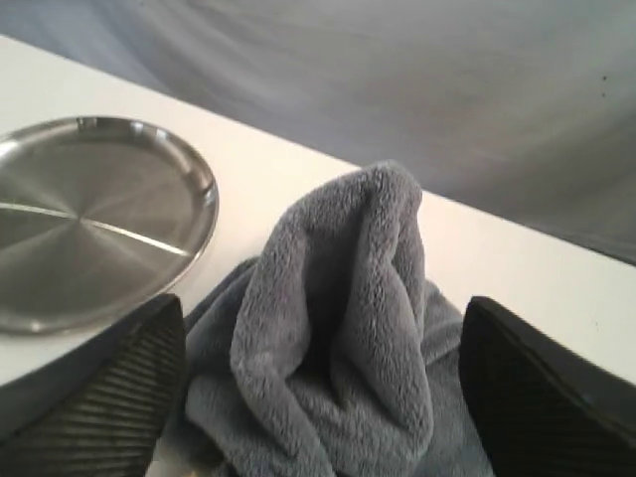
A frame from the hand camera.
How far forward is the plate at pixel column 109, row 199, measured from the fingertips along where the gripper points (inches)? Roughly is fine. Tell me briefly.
Approximately 14 inches.
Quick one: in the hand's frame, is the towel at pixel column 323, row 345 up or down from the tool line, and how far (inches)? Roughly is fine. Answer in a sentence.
Shift 5 inches down.
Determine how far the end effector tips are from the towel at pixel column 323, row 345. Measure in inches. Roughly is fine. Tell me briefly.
Looks like 8 inches.
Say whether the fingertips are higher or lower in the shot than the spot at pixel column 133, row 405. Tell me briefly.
The fingertips are higher in the shot.
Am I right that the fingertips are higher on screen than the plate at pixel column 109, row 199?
No.
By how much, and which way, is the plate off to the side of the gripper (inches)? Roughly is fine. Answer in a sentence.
I'd say 8 inches left.
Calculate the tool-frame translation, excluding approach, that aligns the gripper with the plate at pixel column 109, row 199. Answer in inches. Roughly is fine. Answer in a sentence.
The gripper should go 8 inches left and 3 inches down.
